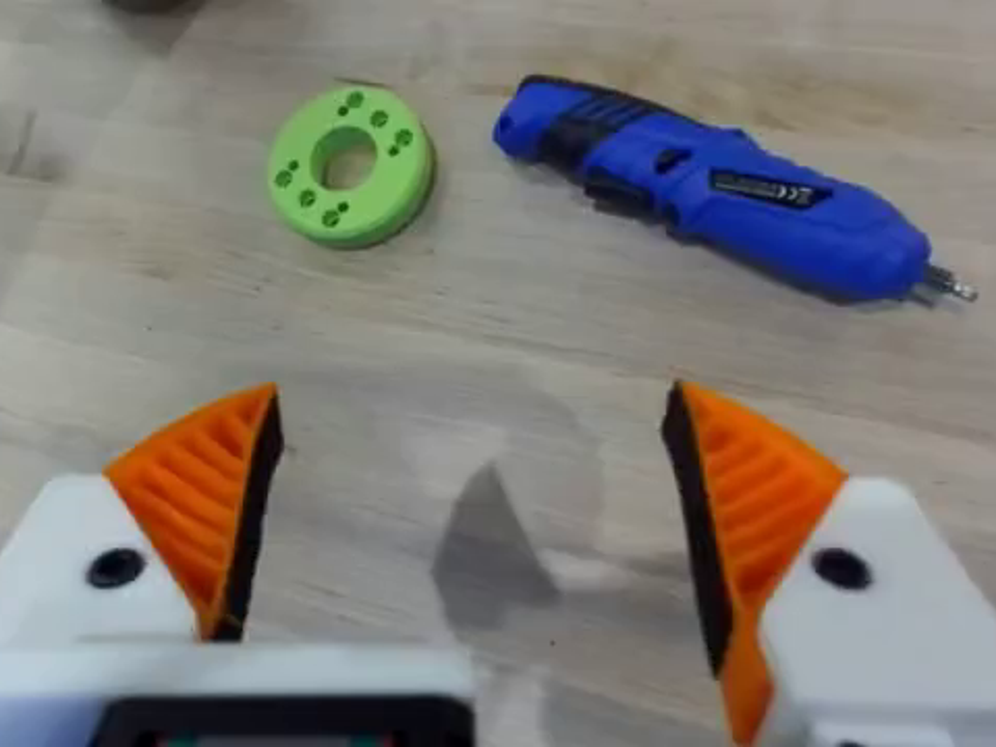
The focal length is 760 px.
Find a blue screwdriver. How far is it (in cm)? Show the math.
Location: (673, 169)
Opposite edges: (509, 106), (975, 288)
Span in the image = sqrt((975 - 509)^2 + (288 - 106)^2) = 500 px
Physical span ≈ 23.0 cm
Distance = focal length * physical span / span in the image = 760 * 23.0 / 500 = 35.0 cm
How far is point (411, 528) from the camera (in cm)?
37.4
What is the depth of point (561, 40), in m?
0.418
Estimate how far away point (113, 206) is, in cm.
45.4
